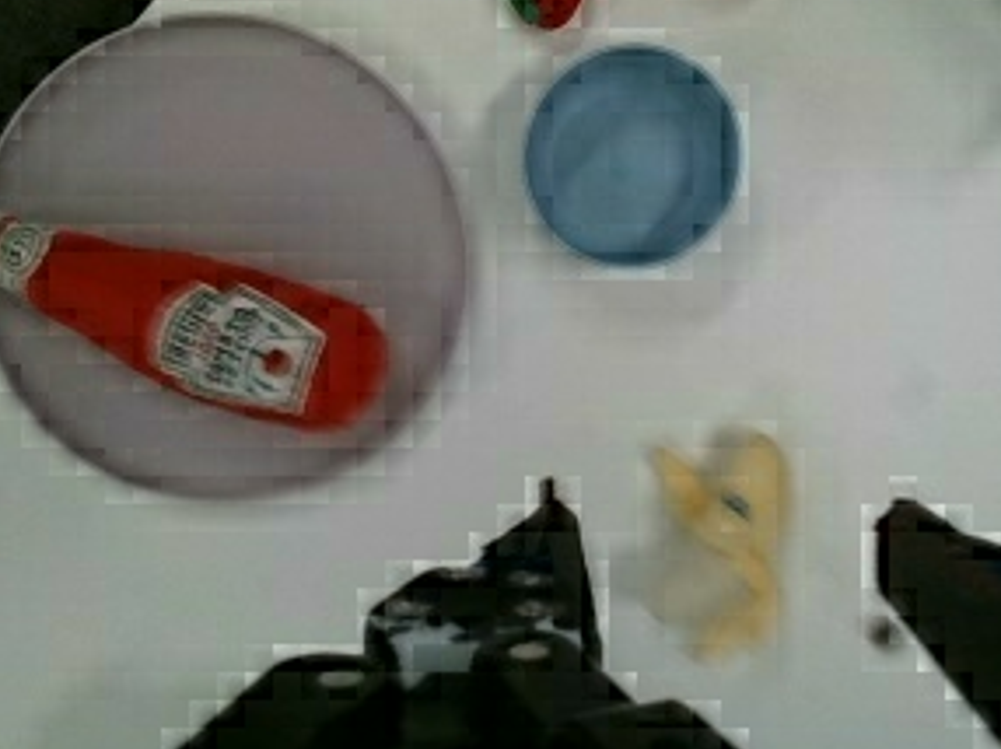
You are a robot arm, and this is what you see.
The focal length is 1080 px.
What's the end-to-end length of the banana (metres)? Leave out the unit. 0.120
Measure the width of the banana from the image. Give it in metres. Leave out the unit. 0.069
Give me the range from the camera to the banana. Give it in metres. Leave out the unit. 0.569
